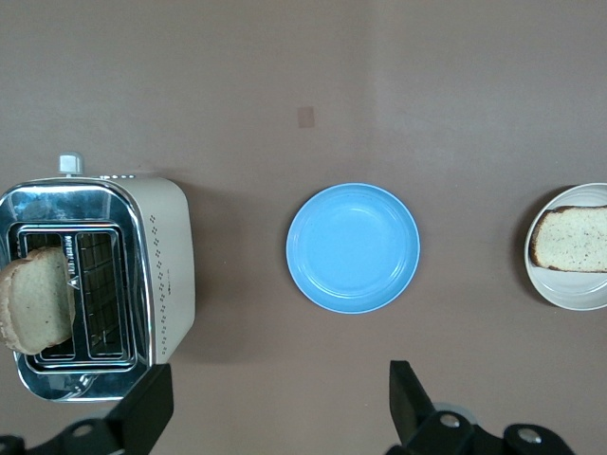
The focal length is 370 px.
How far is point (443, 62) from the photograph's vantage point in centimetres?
52.8

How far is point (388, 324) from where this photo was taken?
59.0 cm

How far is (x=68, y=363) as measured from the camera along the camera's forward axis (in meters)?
0.40

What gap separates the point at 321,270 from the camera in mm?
566

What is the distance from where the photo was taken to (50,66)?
0.52 metres

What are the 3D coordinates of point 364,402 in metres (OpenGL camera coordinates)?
(0.097, -0.286, -0.611)

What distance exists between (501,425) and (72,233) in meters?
0.71

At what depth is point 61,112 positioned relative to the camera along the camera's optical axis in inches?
20.81

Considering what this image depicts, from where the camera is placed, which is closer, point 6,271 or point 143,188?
point 6,271

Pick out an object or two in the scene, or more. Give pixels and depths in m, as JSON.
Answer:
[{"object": "toaster", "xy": [165, 266], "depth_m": 0.433}]

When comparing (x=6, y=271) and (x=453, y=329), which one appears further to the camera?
(x=453, y=329)

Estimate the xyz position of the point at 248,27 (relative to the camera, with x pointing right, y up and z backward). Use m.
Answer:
(-0.083, 0.288, -0.515)

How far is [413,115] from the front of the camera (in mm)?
539

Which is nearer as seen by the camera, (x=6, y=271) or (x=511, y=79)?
(x=6, y=271)

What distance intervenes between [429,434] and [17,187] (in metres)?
0.43

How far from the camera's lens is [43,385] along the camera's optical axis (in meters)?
0.41

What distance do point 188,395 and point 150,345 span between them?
0.25 metres

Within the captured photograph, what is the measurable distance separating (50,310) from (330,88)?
0.45m
